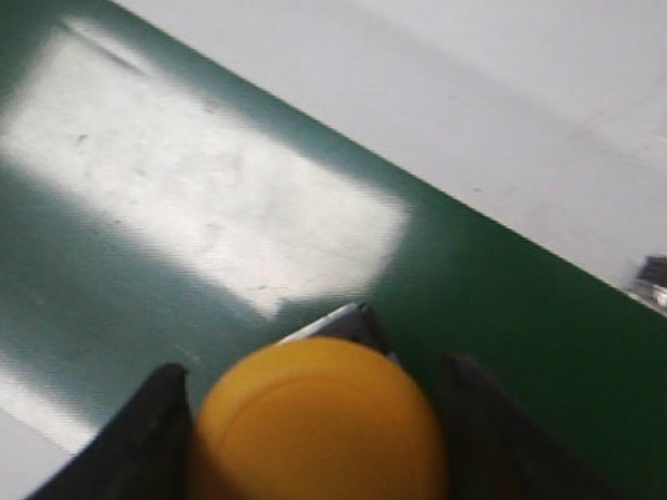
- distance camera the spot at 153,298
a: 0.138 meters b: 0.277 meters
- b
- what is distance of the spot at 380,454 to the camera
a: 0.097 meters b: 0.190 meters
- a
- Along the viewing direction, how far away is the spot at 2,280?
a: 1.098 meters b: 0.553 meters c: 0.278 meters
- c
- What's farther from the viewpoint: the spot at 403,457 or the spot at 581,199?
a: the spot at 581,199 b: the spot at 403,457
- a
- dist the spot at 50,462 to the spot at 496,60?
a: 0.273 meters b: 0.035 meters c: 0.137 meters d: 0.069 meters
- a
